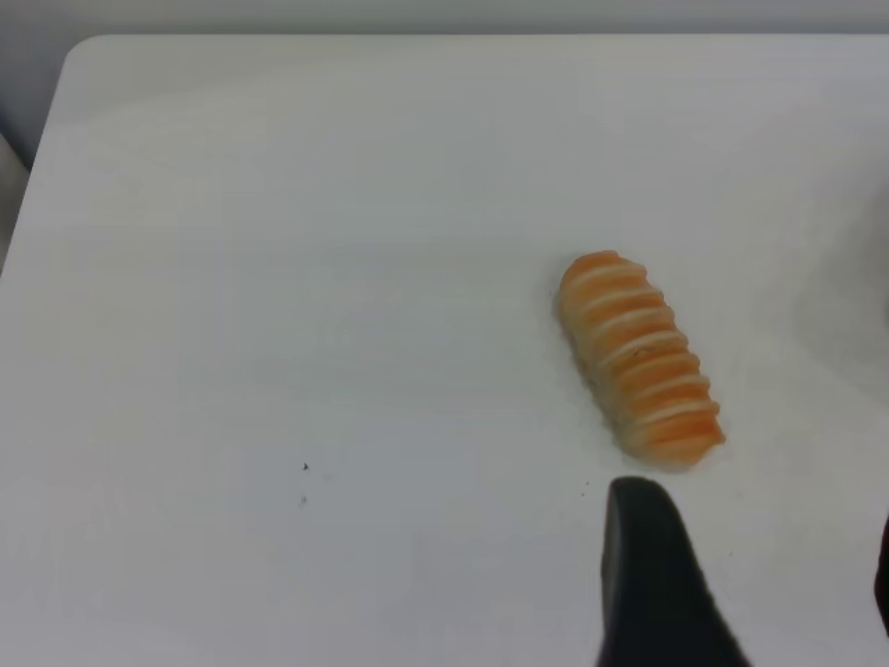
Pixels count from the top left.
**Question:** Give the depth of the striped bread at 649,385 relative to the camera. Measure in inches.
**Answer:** 19 in.

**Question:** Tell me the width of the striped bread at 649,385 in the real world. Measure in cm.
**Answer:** 6 cm.

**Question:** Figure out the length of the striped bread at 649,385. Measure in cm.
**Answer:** 14 cm.

